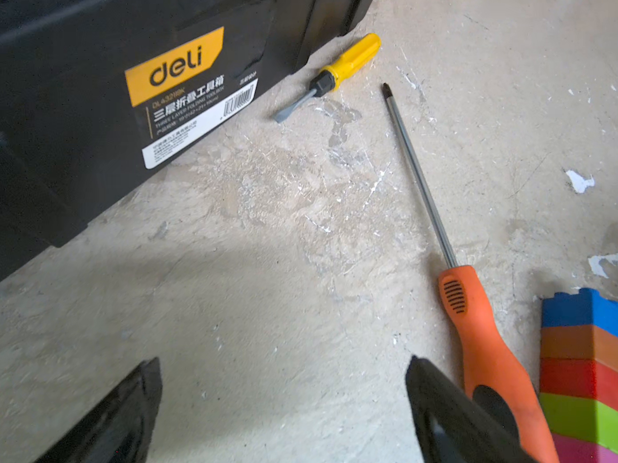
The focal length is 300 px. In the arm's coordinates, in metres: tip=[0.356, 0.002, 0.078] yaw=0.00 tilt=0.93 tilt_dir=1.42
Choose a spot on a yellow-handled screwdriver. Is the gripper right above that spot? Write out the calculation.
Yellow-handled screwdriver: pixel (361, 52)
Where the gripper would land: (263, 370)
Gap right in the image ≈ 0.070 m
Gap up in the image ≈ 0.216 m
Image right, in the arm's axes = (cos(yaw), sin(yaw)) = (cos(0.00), sin(0.00)) = (1.000, 0.000)
Image up, in the arm's axes = (-sin(yaw), cos(yaw)) = (0.000, 1.000)
Move = gap right × image right + gap up × image up = 0.070 × (1.000, 0.000) + 0.216 × (0.000, 1.000) = (0.070, 0.216) m
New position = tip + move = (0.356, 0.002) + (0.070, 0.216) = (0.426, 0.218) m
Length of the move = √(0.070² + 0.216²) = 0.227 m
Lined up (within 0.02 m)? 0.227 ≥ 0.02, so no
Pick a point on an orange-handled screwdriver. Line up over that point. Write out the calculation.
Orange-handled screwdriver: pixel (497, 384)
Where the gripper would land: (263, 370)
Gap right in the image ≈ 0.117 m
Gap up in the image ≈ -0.006 m
Image right, in the arm's axes = (cos(yaw), sin(yaw)) = (cos(0.00), sin(0.00)) = (1.000, 0.000)
Image up, in the arm's axes = (-sin(yaw), cos(yaw)) = (0.000, 1.000)
Move = gap right × image right + gap up × image up = 0.117 × (1.000, 0.000) + (-0.006) × (0.000, 1.000) = (0.117, -0.006) m
New position = tip + move = (0.356, 0.002) + (0.117, -0.006) = (0.473, -0.004) m
Length of the move = √(0.117² + (-0.006)²) = 0.117 m
Already lined up (within 0.02 m)? 0.117 ≥ 0.02, so no
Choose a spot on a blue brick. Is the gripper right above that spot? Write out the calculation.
Blue brick: pixel (583, 308)
Where the gripper would land: (263, 370)
Gap right in the image ≈ 0.191 m
Gap up in the image ≈ 0.031 m
Image right, in the arm's axes = (cos(yaw), sin(yaw)) = (cos(0.00), sin(0.00)) = (1.000, 0.000)
Image up, in the arm's axes = (-sin(yaw), cos(yaw)) = (0.000, 1.000)
Move = gap right × image right + gap up × image up = 0.191 × (1.000, 0.000) + 0.031 × (0.000, 1.000) = (0.191, 0.031) m
New position = tip + move = (0.356, 0.002) + (0.191, 0.031) = (0.547, 0.033) m
Length of the move = √(0.191² + 0.031²) = 0.193 m
Lined up (within 0.02 m)? 0.193 ≥ 0.02, so no
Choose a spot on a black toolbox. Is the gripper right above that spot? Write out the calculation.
Black toolbox: pixel (85, 56)
Where the gripper would land: (263, 370)
Gap right in the image ≈ -0.066 m
Gap up in the image ≈ 0.077 m
Image right, in the arm's axes = (cos(yaw), sin(yaw)) = (cos(0.00), sin(0.00)) = (1.000, 0.000)
Image up, in the arm's axes = (-sin(yaw), cos(yaw)) = (0.000, 1.000)
Move = gap right × image right + gap up × image up = -0.066 × (1.000, 0.000) + 0.077 × (0.000, 1.000) = (-0.066, 0.077) m
New position = tip + move = (0.356, 0.002) + (-0.066, 0.077) = (0.290, 0.079) m
Length of the move = √((-0.066)² + 0.077²) = 0.101 m
Lined up (within 0.02 m)? 0.101 ≥ 0.02, so no
